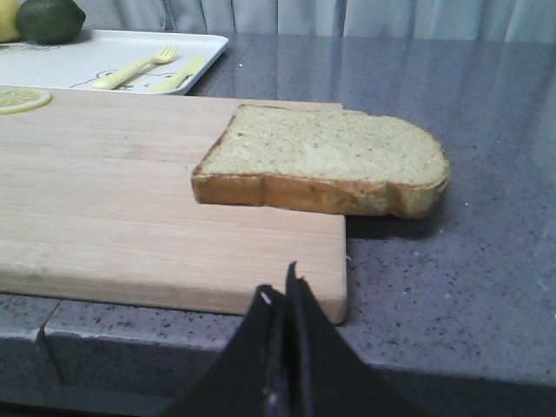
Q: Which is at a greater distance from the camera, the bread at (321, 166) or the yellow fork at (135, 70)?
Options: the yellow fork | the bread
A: the yellow fork
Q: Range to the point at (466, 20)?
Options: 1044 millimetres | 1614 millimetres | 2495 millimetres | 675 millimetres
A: 675 millimetres
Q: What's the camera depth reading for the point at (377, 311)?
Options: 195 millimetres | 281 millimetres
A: 195 millimetres
